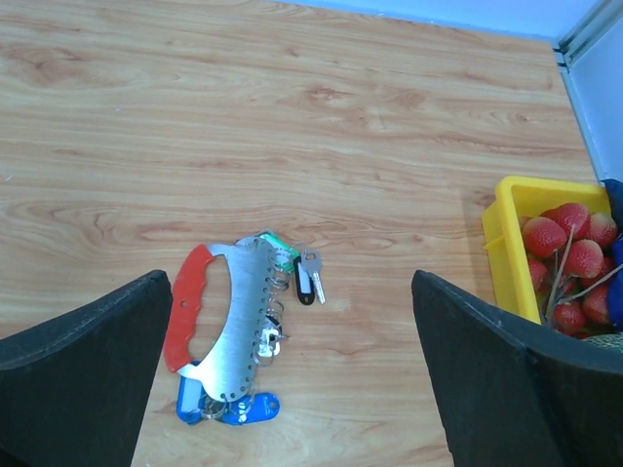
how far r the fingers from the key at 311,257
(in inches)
10.7 inches.

